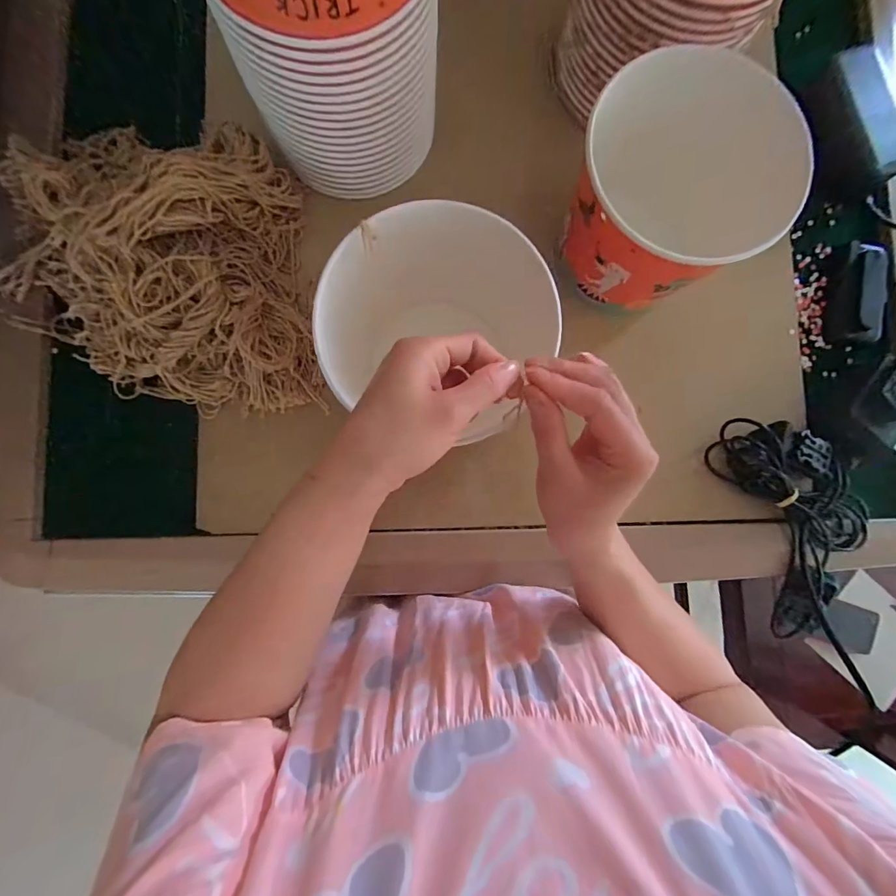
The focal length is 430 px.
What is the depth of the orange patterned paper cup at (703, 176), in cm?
36.1
